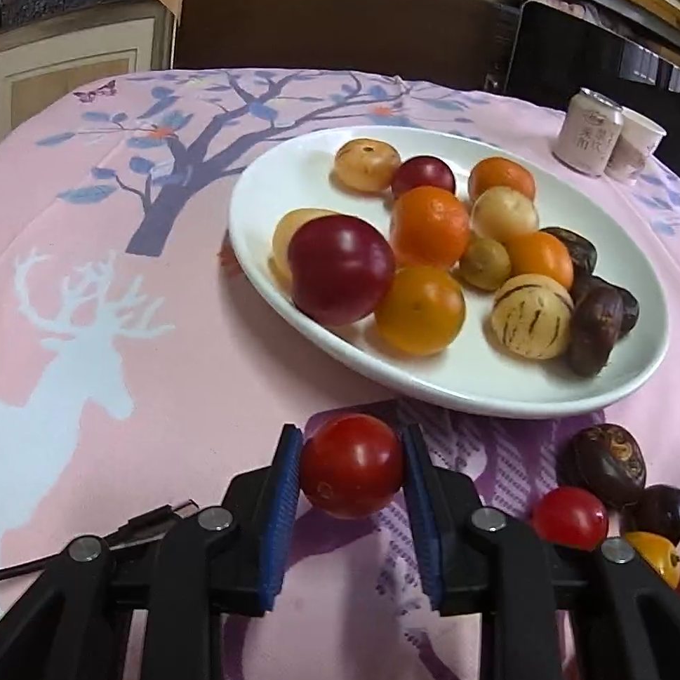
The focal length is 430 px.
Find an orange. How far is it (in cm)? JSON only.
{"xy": [427, 217], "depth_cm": 20.0}
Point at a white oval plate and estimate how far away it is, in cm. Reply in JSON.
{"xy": [470, 375], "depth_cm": 18.3}
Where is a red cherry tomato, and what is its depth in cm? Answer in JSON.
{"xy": [354, 460], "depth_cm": 10.6}
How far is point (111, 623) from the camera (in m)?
0.05
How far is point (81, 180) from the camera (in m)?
0.26
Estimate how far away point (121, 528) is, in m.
0.12
